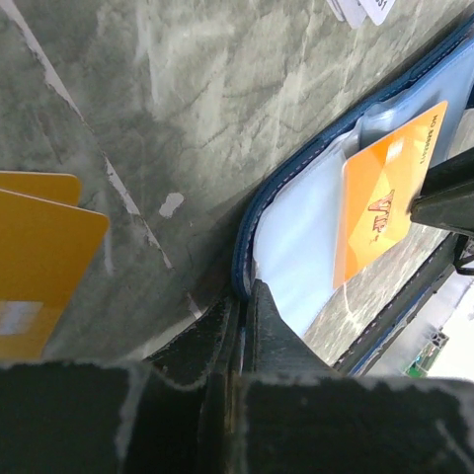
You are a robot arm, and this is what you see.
Of the white card near (x=353, y=19) and the wallet near (x=286, y=241), which is farther away from the fingertips on the gripper? Answer in JSON.
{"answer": "white card"}

Horizontally in the image, which side of the orange-gold credit card near (x=385, y=172) is the gripper on? Answer in JSON.
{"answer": "left"}

Tell me if the orange-gold credit card near (x=385, y=172) is up or down from the white card near (x=353, y=19) in this photo. Answer in JSON.
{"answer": "down"}

From where the camera sits, is the orange-gold credit card near (x=385, y=172) farther or closer than the white card near (x=353, y=19)? Answer in JSON.
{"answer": "farther"}

